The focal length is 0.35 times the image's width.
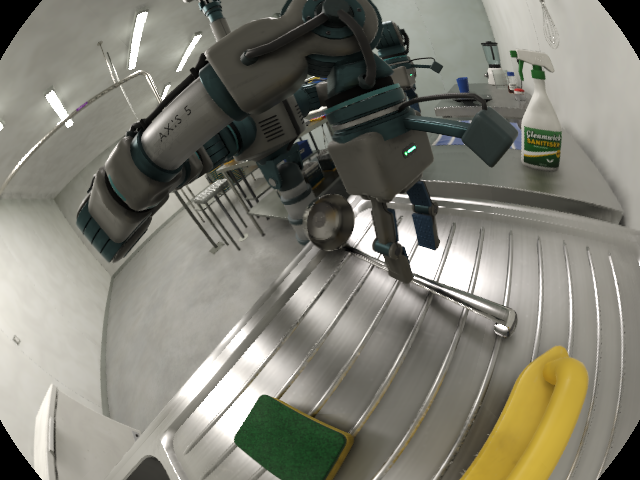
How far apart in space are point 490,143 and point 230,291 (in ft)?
6.76

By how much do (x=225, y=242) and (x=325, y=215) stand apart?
97.69 inches

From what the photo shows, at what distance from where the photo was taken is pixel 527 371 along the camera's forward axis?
92 mm

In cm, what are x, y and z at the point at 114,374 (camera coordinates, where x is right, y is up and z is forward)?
(-245.4, -160.6, 145.6)

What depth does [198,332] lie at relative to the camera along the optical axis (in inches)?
62.67

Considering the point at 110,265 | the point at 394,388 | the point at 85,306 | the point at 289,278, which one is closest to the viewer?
the point at 394,388

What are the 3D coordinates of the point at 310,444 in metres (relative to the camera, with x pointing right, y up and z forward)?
(-0.008, -0.162, 0.122)

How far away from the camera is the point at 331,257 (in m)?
0.34

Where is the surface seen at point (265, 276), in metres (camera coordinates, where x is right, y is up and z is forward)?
(-0.467, -0.313, 1.840)

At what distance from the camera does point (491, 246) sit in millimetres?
230

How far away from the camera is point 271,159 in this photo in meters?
0.64

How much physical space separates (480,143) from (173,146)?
199 mm

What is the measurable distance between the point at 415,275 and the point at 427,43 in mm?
3438

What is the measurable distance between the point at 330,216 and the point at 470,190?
0.31 m

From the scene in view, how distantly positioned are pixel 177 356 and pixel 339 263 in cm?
194.1

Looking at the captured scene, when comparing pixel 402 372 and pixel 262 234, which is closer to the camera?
pixel 402 372

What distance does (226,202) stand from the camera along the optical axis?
13.355 feet

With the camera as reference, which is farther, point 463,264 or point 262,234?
point 262,234

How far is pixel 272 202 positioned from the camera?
2.14 m

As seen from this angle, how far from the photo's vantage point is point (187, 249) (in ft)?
10.17

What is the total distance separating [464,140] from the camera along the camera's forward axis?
93 mm

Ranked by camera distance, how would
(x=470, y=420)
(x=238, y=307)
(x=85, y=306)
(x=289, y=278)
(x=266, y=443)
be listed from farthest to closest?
(x=85, y=306) → (x=238, y=307) → (x=289, y=278) → (x=266, y=443) → (x=470, y=420)
